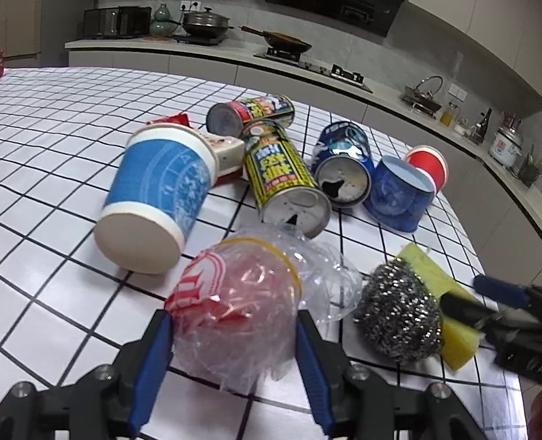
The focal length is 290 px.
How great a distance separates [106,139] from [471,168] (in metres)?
2.001

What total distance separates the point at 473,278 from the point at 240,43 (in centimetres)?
216.7

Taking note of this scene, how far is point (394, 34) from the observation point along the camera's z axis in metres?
1.651

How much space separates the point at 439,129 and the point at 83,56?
2381 millimetres

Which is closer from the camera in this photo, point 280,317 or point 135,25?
point 280,317

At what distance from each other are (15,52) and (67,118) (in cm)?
215.3

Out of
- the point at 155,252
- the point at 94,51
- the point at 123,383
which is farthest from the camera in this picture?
the point at 94,51

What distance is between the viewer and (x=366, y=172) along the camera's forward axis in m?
0.251

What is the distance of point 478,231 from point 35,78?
2073 millimetres

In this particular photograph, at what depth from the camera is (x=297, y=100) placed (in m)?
1.574

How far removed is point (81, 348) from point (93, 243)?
79 mm

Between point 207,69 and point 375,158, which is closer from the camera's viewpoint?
point 375,158

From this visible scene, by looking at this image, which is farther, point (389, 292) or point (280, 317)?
point (389, 292)

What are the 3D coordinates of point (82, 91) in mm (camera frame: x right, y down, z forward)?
(-327, -242, 409)

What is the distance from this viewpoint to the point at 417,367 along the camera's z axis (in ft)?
0.530

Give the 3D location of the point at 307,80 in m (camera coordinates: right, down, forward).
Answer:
(0.227, -0.790, 1.522)

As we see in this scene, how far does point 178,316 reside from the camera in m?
0.098

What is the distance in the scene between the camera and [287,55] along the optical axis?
5.449ft

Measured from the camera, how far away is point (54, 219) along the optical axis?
0.175 meters

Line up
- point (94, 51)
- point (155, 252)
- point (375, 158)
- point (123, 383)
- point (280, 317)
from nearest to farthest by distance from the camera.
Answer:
point (123, 383) < point (280, 317) < point (155, 252) < point (375, 158) < point (94, 51)

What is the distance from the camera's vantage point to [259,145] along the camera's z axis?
0.243m

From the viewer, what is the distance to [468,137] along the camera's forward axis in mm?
1713

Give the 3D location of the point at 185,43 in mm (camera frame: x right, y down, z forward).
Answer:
(-507, -1158, 1578)
